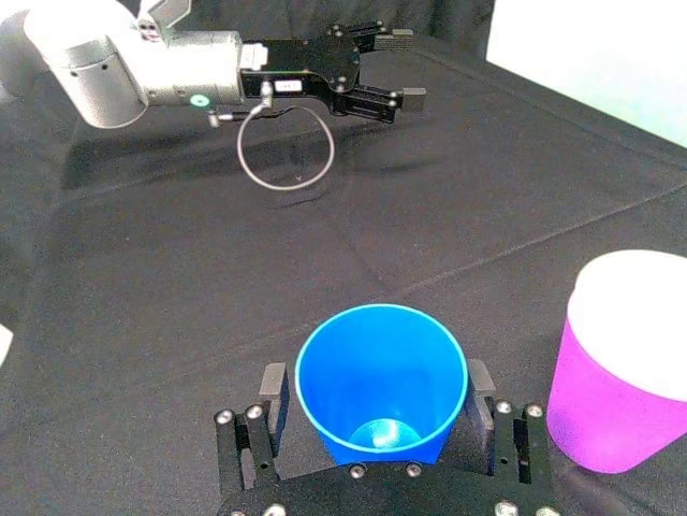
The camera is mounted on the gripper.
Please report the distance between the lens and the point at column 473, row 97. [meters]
The camera is 0.539 meters from the point at column 473, row 97.

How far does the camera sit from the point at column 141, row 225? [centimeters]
The depth is 38.3 centimeters.

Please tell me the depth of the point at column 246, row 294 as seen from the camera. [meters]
Estimated at 0.308 meters.

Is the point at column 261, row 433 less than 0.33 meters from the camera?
yep

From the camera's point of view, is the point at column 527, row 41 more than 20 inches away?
yep

